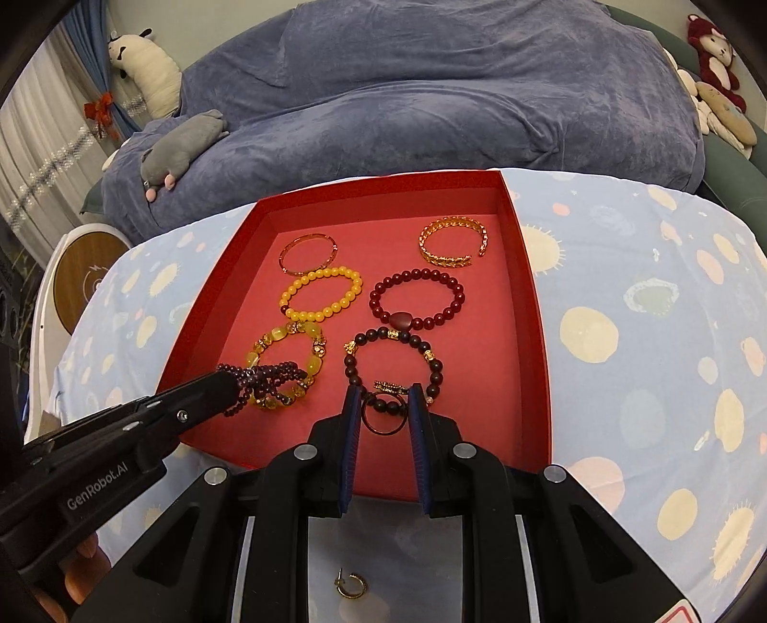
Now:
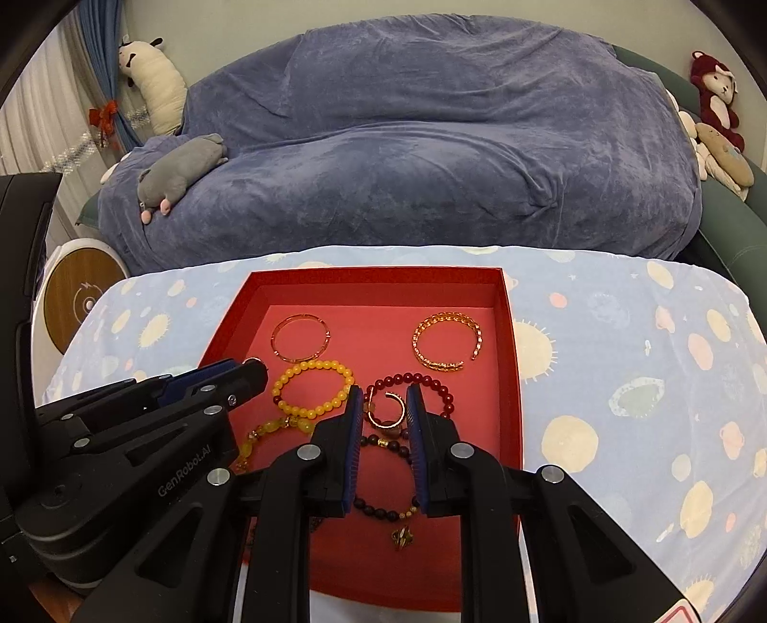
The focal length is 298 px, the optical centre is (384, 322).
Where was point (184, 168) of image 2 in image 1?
[186, 144]
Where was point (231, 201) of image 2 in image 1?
[235, 167]
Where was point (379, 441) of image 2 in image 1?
[389, 333]
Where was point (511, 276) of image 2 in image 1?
[513, 190]
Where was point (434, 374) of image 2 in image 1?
[442, 269]
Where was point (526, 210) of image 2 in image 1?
[528, 156]
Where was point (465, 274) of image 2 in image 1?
[465, 178]
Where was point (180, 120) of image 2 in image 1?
[177, 103]
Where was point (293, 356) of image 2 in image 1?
[300, 269]
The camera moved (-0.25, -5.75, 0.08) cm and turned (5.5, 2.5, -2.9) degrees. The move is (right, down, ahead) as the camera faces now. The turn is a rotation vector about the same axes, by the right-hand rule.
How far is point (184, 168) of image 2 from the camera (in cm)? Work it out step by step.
Match in image 1: (186, 144)
Lens distortion: too large to triangulate
Depth ≈ 79.7 cm
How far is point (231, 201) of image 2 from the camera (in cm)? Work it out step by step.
Match in image 1: (235, 167)
Lens distortion: too large to triangulate
Depth ≈ 74.3 cm
